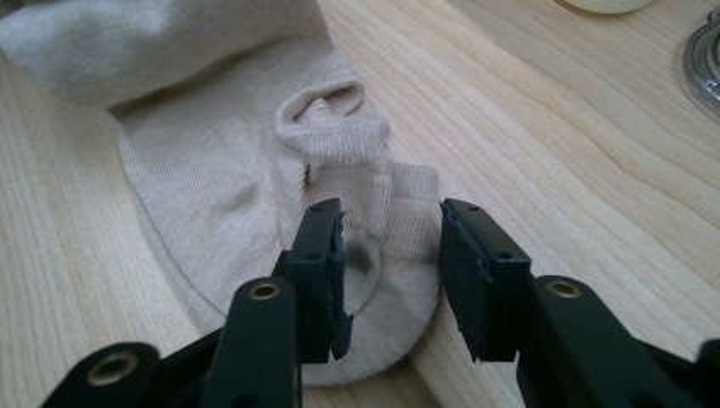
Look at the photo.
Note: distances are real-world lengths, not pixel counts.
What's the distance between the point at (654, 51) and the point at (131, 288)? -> About 21.7 cm
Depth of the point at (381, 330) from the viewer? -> About 9.1 cm
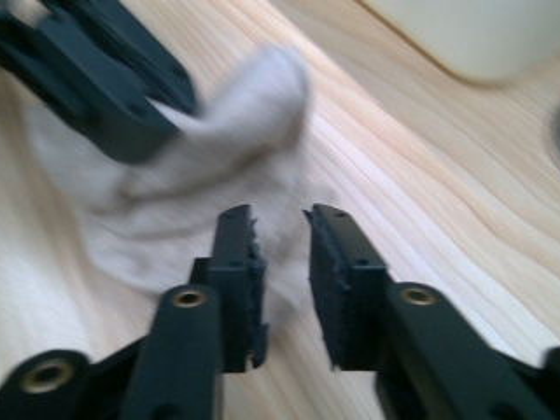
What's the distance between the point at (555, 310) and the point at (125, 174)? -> About 15.4 cm
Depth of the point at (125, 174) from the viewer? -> About 11.9 cm
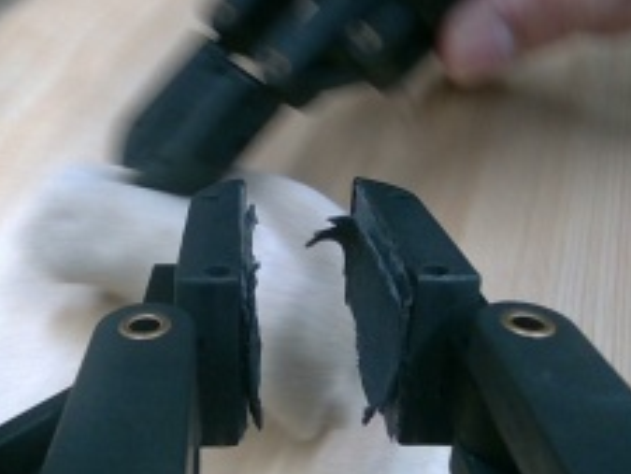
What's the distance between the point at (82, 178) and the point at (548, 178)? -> About 16.1 cm
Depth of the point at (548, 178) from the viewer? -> About 22.7 cm
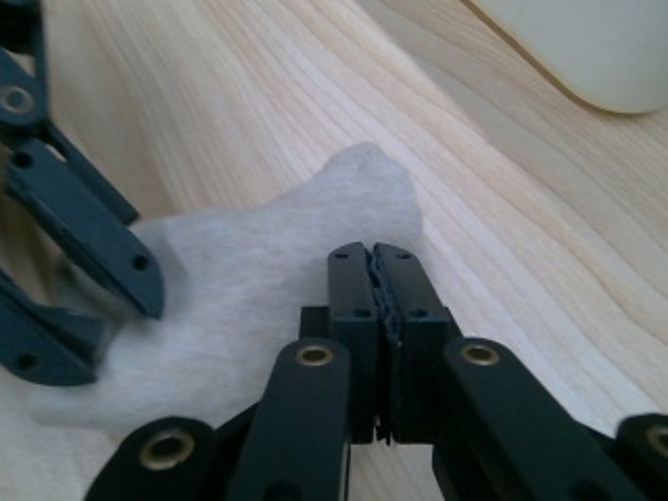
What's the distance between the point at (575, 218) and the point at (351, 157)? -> About 7.5 cm
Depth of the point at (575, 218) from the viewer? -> About 14.7 cm
